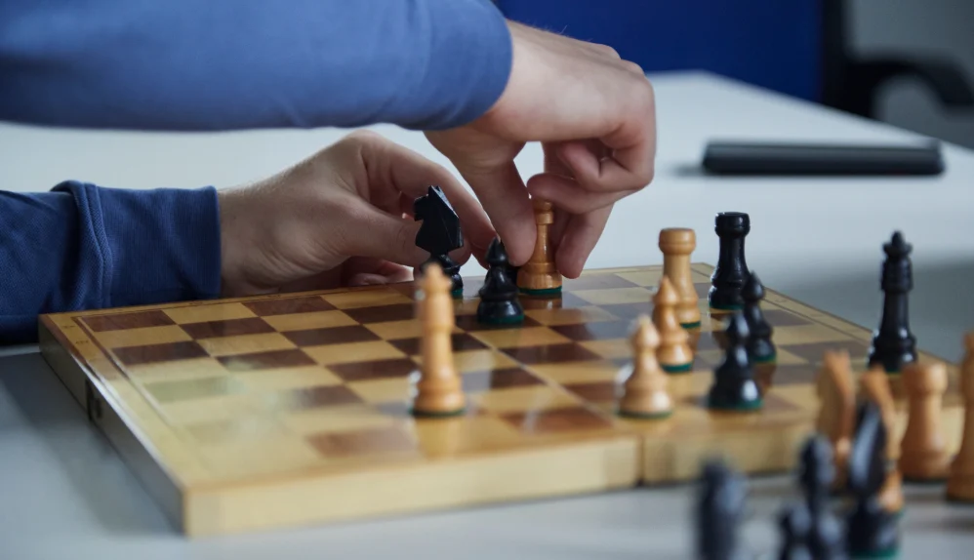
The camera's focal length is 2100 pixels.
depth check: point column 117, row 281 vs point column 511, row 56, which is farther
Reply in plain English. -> Out of point column 117, row 281 and point column 511, row 56, the one further from the camera is point column 117, row 281.
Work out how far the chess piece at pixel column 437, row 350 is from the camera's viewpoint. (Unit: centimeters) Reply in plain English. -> From the lens, the chess piece at pixel column 437, row 350 is about 108.5 centimeters away.
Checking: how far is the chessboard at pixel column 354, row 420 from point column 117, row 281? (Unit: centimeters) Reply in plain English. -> The distance separating the chessboard at pixel column 354, row 420 and point column 117, row 281 is roughly 38.5 centimeters.
